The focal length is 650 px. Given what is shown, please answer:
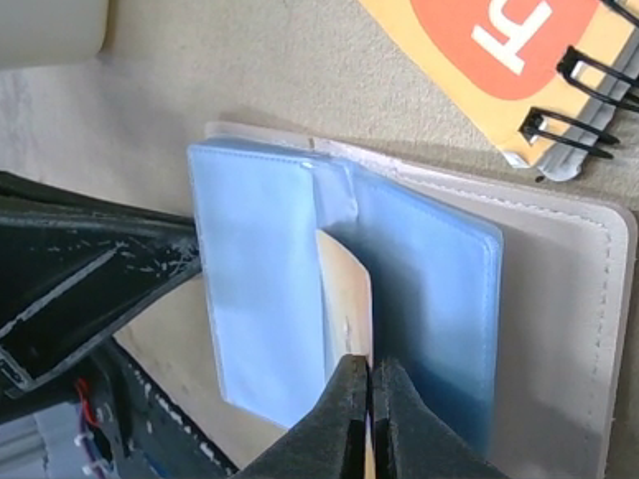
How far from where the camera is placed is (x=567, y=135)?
0.354 ft

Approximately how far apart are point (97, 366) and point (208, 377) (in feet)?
0.513

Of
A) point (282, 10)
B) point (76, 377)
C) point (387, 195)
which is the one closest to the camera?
point (387, 195)

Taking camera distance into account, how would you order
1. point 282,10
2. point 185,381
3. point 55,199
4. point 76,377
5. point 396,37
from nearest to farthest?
point 396,37, point 282,10, point 55,199, point 185,381, point 76,377

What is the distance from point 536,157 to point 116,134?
0.253m

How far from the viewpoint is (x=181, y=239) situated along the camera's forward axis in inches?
9.31

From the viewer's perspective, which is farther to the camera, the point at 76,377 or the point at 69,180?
the point at 76,377

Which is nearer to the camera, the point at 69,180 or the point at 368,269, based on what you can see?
the point at 368,269

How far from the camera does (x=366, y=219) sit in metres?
0.165

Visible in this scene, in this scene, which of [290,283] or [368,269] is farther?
[290,283]

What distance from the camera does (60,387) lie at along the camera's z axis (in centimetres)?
47.1

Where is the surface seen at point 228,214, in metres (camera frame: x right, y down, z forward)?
(-0.028, -0.007, 0.205)

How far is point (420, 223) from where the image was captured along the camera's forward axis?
0.483 ft

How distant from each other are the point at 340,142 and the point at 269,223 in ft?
0.110

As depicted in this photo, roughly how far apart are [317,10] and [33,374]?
0.153 meters

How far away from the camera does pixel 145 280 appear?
0.782 feet

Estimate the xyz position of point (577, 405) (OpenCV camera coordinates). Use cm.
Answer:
(5.4, 3.5, 12.9)

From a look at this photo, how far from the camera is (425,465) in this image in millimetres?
81

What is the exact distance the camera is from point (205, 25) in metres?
0.224

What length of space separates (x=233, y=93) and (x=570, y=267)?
134 mm

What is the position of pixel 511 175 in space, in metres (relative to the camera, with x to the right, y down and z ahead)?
(0.040, -0.013, 0.132)

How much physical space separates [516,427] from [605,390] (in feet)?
0.097

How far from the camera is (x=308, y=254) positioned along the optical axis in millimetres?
186
